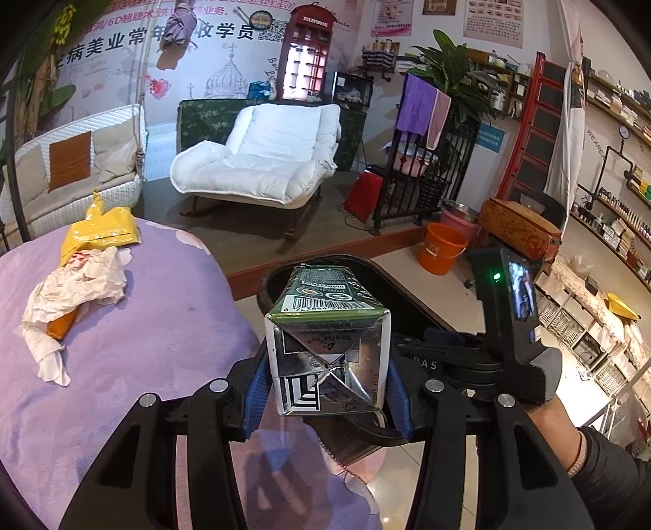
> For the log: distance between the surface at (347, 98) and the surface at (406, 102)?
1.681 m
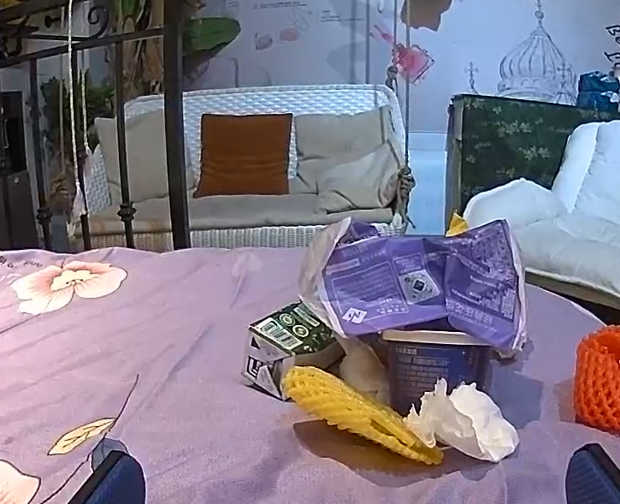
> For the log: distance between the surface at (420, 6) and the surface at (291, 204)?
1.520 m
